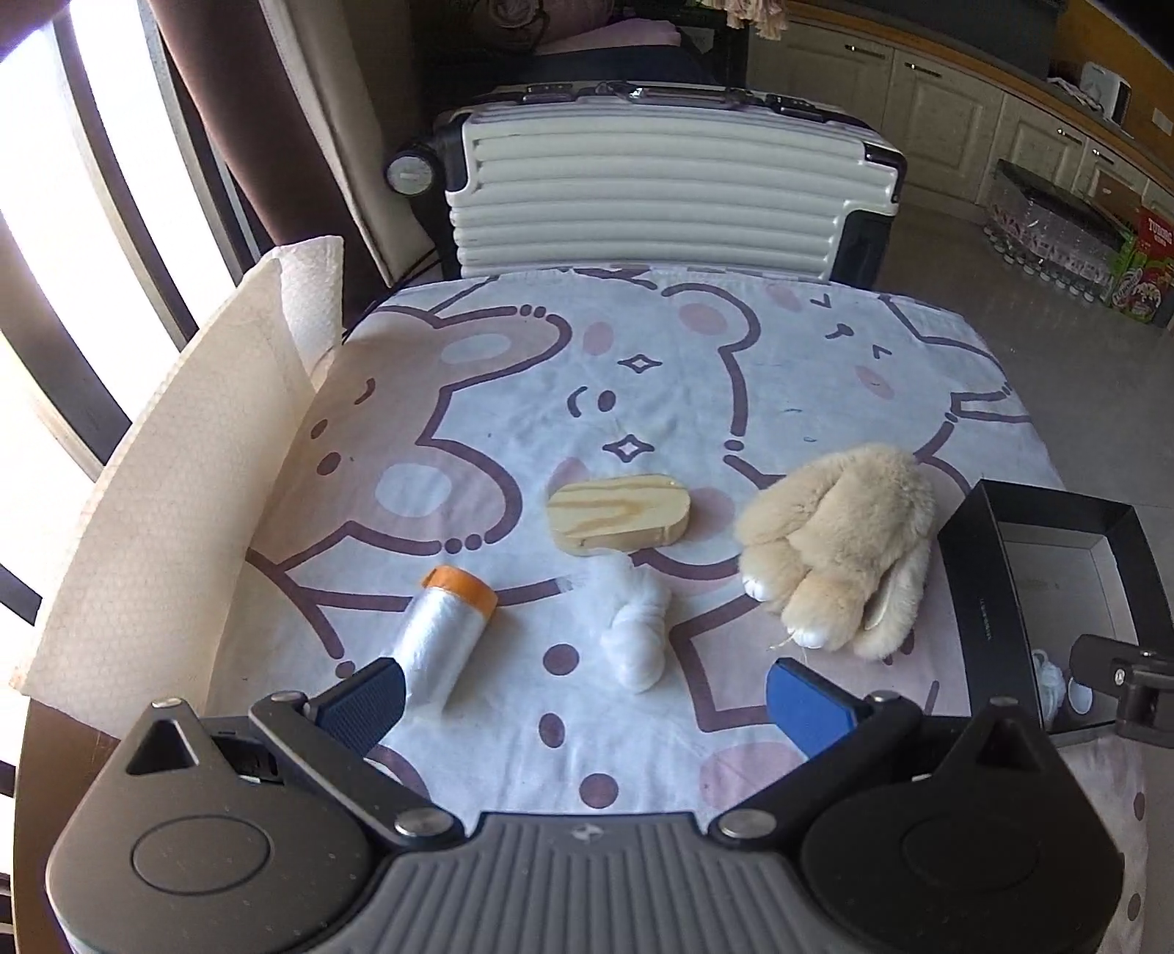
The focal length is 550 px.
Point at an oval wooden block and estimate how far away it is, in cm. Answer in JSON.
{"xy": [625, 514], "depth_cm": 35.4}
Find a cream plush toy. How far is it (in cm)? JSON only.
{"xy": [833, 541], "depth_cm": 29.0}
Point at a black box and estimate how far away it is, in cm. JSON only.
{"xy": [1041, 568], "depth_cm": 33.5}
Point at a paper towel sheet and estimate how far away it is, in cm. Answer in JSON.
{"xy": [132, 624], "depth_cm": 25.6}
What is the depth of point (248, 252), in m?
0.474
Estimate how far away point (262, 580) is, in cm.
37.8
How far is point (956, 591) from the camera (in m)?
0.325
